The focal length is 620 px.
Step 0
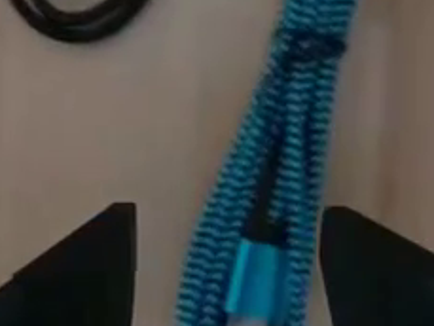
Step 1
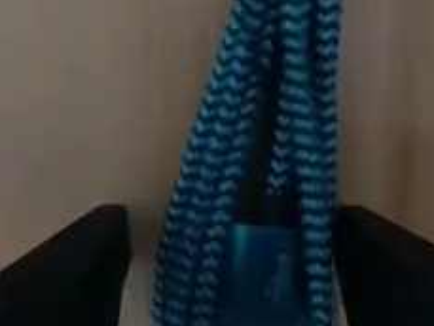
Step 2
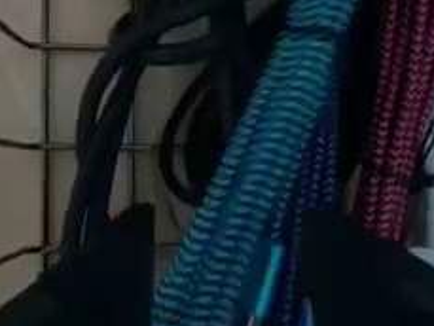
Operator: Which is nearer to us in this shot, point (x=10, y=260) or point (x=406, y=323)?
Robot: point (x=406, y=323)
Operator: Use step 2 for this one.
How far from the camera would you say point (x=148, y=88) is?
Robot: approx. 0.181 m
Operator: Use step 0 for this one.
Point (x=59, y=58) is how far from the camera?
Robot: approx. 0.149 m
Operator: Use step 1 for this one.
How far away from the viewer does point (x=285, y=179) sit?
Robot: approx. 0.096 m
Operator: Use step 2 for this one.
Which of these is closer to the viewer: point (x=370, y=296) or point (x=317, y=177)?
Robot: point (x=370, y=296)
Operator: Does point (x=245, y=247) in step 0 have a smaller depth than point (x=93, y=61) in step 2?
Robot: yes
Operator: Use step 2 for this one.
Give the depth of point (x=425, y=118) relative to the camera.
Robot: approx. 0.165 m
